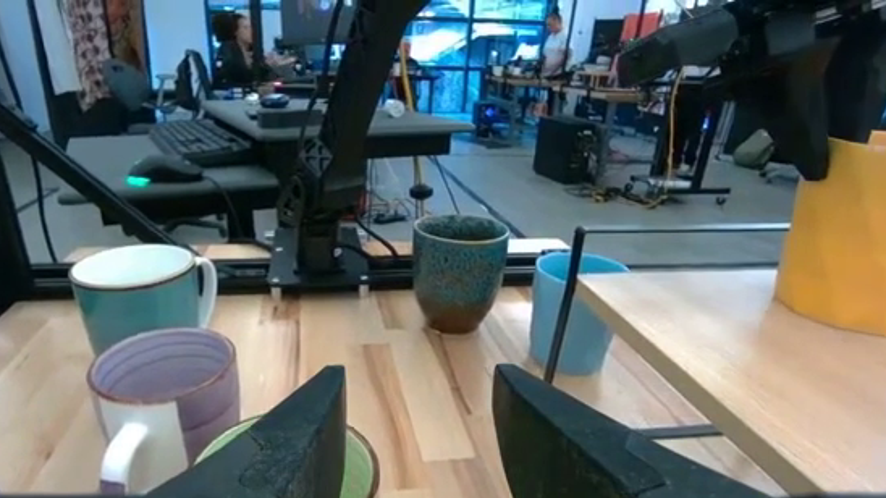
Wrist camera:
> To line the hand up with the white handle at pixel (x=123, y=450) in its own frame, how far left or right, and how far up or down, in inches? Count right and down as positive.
(-5.8, 4.8)
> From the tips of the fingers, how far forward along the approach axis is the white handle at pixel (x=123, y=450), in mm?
138
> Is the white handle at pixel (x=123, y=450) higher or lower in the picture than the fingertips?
lower
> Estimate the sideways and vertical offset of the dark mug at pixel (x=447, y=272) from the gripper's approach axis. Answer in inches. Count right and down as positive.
(2.3, 4.3)
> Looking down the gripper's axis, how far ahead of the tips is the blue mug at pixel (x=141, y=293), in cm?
26.8
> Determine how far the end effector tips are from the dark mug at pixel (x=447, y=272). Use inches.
16.8
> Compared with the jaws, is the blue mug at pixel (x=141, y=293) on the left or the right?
left
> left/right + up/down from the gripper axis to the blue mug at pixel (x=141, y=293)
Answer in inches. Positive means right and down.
(-7.3, 3.2)
